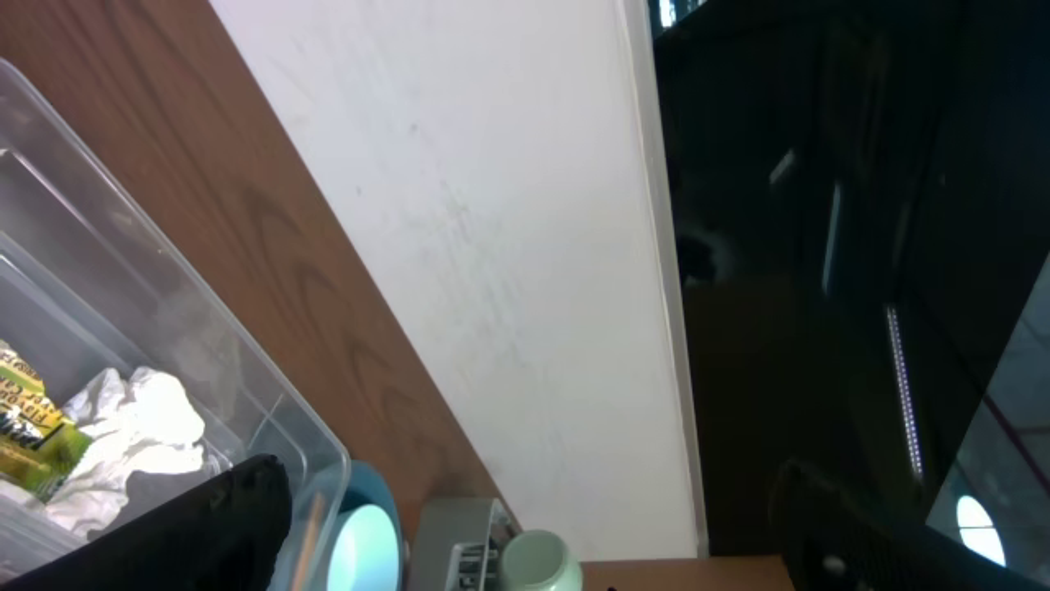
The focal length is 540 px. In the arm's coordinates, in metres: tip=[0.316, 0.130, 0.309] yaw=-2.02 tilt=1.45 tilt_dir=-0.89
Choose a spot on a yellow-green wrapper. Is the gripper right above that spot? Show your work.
Yellow-green wrapper: at (45, 444)
Spot straight below the gripper: left of the picture
Gap right in the picture ≈ 0.096 m
Gap up in the picture ≈ 0.075 m
Picture right, in the arm's axes = (cos(yaw), sin(yaw)) = (cos(-2.02), sin(-2.02)) = (-0.434, -0.901)
Picture up, in the arm's axes = (-sin(yaw), cos(yaw)) = (0.901, -0.434)
Move = gap right × picture right + gap up × picture up = 0.096 × (-0.434, -0.901) + 0.075 × (0.901, -0.434) = (0.026, -0.119) m
New position = tip + move = (0.316, 0.130) + (0.026, -0.119) = (0.342, 0.011) m
Length of the move = √(0.026² + (-0.119)²) = 0.122 m
Lined up (within 0.02 m)? 0.122 ≥ 0.02, so no
